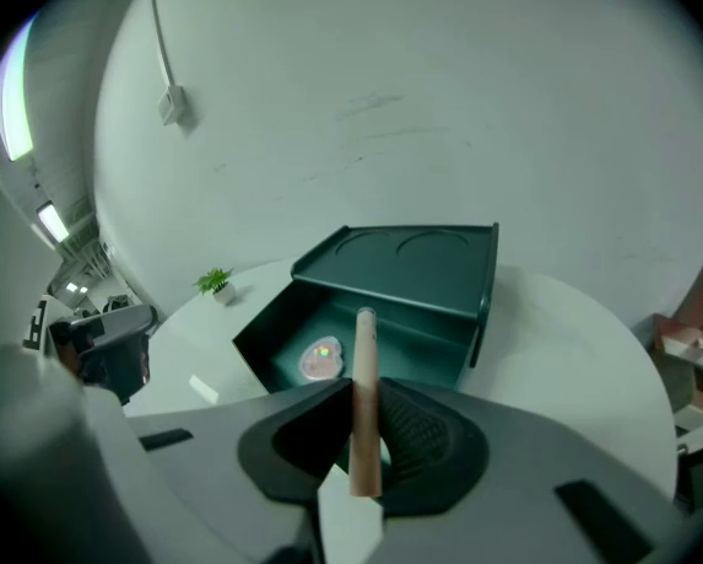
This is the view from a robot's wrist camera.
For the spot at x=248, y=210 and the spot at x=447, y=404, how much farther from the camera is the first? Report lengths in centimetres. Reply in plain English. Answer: 40.6 centimetres.
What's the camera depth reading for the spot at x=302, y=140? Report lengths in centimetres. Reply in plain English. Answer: I'd say 31.7 centimetres.
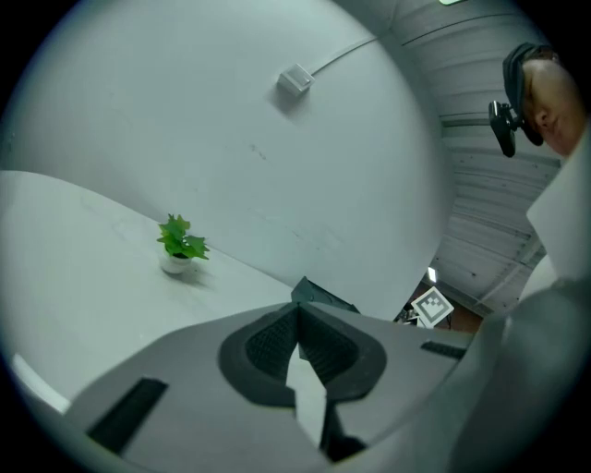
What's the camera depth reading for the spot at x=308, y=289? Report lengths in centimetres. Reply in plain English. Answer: I'd say 38.0 centimetres.
